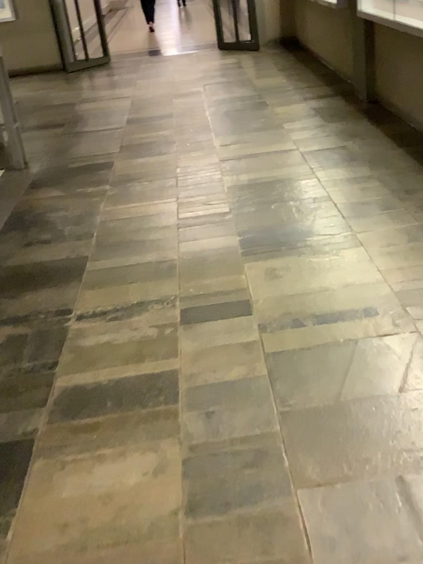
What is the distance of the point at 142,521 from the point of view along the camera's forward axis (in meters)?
1.89

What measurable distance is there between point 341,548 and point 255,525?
0.75 ft

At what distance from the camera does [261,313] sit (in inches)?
111

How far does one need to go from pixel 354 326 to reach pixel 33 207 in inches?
98.5

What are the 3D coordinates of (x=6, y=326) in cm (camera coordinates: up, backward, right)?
(-19, -302, -86)

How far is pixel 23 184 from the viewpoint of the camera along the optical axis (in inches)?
193

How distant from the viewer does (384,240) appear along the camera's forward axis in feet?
10.8

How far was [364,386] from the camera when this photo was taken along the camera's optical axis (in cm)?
230

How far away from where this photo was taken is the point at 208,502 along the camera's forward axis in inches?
75.6

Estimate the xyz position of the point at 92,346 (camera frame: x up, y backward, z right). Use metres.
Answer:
(-0.25, -2.77, -0.46)

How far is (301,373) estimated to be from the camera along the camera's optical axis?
242 cm

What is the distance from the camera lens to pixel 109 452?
217 centimetres

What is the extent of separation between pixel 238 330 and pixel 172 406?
1.65 ft

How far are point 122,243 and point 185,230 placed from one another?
34 cm

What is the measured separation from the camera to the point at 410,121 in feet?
15.8

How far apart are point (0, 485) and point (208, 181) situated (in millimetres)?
2708

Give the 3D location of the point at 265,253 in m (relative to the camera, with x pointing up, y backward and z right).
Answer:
(0.13, -3.34, 0.26)
